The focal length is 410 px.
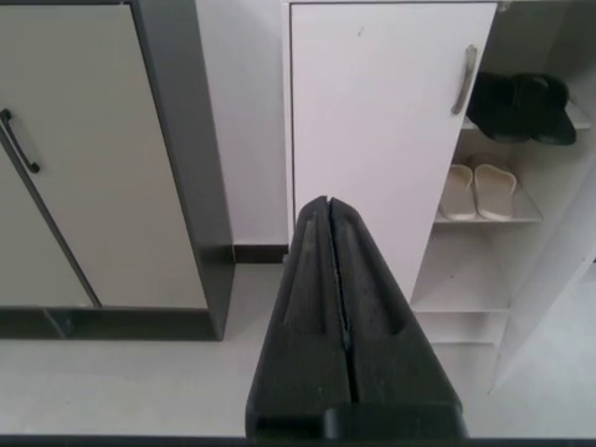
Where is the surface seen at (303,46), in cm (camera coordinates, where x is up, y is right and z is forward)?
(24.0, 0.7, 56.3)

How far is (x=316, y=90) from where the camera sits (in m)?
0.607

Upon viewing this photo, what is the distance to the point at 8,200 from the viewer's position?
2.526 feet

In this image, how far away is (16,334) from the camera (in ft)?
3.636

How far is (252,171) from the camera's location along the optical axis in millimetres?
1089

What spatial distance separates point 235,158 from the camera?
1061mm

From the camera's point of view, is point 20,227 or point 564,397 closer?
point 20,227

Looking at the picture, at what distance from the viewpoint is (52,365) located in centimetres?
106.4

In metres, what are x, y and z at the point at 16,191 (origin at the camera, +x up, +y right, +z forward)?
(0.058, -0.520, 0.754)

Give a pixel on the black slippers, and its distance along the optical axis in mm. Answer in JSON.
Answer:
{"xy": [527, 106], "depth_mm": 743}

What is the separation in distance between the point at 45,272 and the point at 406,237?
2.597ft

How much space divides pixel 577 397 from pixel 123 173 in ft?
3.777

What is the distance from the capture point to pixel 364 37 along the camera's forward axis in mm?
558

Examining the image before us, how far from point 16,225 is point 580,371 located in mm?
1356

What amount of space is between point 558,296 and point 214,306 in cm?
74.4

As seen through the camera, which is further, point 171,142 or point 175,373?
point 175,373

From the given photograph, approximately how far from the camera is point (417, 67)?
58.7cm

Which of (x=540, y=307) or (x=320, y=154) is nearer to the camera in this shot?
(x=320, y=154)
